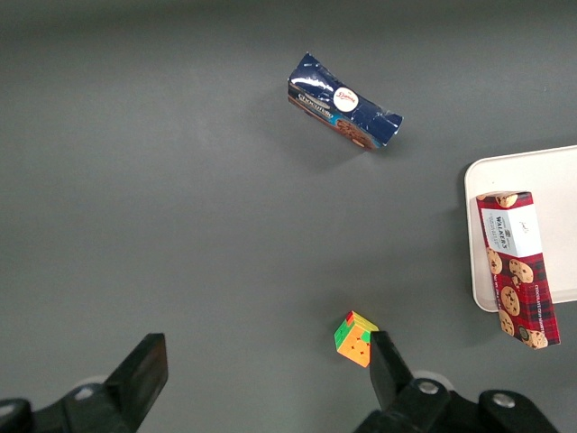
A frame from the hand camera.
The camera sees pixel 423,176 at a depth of 578 millimetres.
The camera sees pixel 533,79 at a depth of 558 millimetres.
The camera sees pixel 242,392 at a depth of 626 millimetres.
